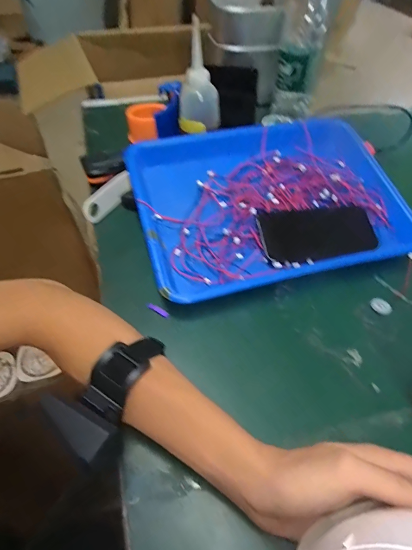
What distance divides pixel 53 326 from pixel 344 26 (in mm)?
2843

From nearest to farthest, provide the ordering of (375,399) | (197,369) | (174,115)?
1. (375,399)
2. (197,369)
3. (174,115)

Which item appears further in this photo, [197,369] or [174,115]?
[174,115]

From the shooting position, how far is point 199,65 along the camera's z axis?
48.8cm

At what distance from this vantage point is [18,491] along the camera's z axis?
16.89 inches

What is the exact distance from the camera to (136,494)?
0.817 ft

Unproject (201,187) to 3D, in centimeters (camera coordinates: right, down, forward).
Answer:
(-0.5, -11.3, 45.9)

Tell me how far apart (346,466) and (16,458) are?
439mm

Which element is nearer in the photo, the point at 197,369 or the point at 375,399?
the point at 375,399

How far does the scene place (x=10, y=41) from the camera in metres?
2.18

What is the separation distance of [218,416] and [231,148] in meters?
0.38

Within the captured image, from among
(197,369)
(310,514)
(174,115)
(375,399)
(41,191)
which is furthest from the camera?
(41,191)

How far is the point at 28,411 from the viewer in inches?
17.50

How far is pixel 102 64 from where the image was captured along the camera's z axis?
1.12 meters

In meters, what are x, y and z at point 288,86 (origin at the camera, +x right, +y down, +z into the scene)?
(0.137, -0.307, 0.587)

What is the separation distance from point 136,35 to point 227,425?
1189 mm

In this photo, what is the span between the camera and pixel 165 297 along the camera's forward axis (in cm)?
35.8

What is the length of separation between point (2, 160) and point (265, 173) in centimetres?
115.8

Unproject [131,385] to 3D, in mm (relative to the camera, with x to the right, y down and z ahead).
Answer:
(-56, 85, 251)

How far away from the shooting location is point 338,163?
0.50 m

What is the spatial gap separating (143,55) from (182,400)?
3.923 feet

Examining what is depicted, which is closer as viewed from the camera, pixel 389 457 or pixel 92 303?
pixel 389 457

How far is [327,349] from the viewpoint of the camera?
0.34 meters
